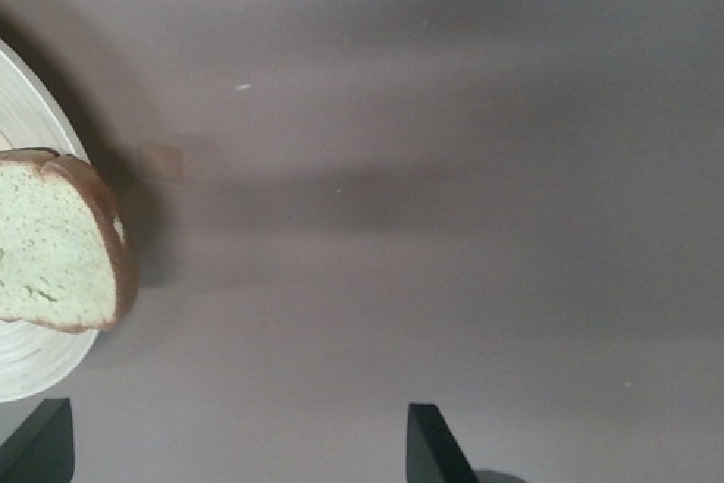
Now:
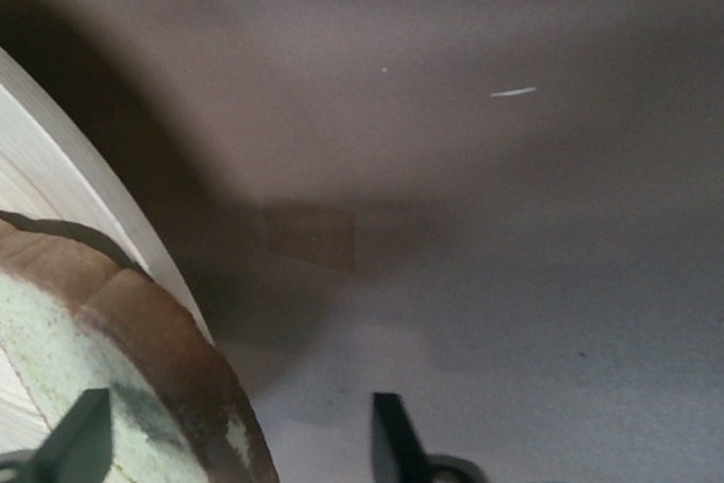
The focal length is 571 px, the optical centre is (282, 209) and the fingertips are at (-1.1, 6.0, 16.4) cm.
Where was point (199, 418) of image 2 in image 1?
[102, 213]
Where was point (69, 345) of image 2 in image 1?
[29, 197]
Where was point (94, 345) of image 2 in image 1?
[48, 187]
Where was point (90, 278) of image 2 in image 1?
[47, 156]
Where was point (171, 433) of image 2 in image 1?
[86, 226]
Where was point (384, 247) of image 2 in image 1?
[196, 167]
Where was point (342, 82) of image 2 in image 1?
[172, 83]
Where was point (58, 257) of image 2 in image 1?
[24, 153]
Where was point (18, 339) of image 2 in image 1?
out of view
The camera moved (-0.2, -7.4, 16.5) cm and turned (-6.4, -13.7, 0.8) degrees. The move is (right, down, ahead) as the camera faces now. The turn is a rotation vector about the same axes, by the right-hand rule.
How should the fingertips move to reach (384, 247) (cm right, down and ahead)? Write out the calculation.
Same point in image 1: (196, 167)
Lens distortion: small
Corrected for the turn = (196, 167) rotated by (6.4, 13.7, -0.8) degrees = (332, 103)
Disparity in y = 103 - 247 = -144 px
Pixels from centre = 103 - 209 = -106 px
Depth = (focal length * move down - pixels from centre * move ahead) / disparity = (571 * (-7.4) - (-106) * 16.5) / (-144) = (-4225.4 - (-1749)) / (-144) = -2476.4 / (-144) = 17.2 cm
Right of the camera = (x - centre x) * depth / focal length = (384 - 282) * 17.2 / 571 = 3.1 cm
Down from the camera = (y - centre y) * depth / focal length = (247 - 209) * 17.2 / 571 = 1.1 cm
From the fingertips = (right, down, depth) - fingertips = (3.1, 1.1, 17.2) - (-1.1, 6.0, 16.4) = (4.2, -4.9, 0.8) cm
Is that point where the fingertips would close? no
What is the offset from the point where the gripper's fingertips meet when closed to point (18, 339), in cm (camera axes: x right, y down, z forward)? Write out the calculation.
Same point in image 1: out of view, so can't triangulate
Depth by eye ~ 19.2 cm
Right of the camera = (x - centre x) * depth / focal length = (18 - 282) * 19.2 / 571 = -8.9 cm
Down from the camera = (y - centre y) * depth / focal length = (339 - 209) * 19.2 / 571 = 4.4 cm
From the fingertips = (right, down, depth) - fingertips = (-8.9, 4.4, 19.2) - (-1.1, 6.0, 16.4) = (-7.8, -1.6, 2.8) cm
Is that point where the fingertips would close? no
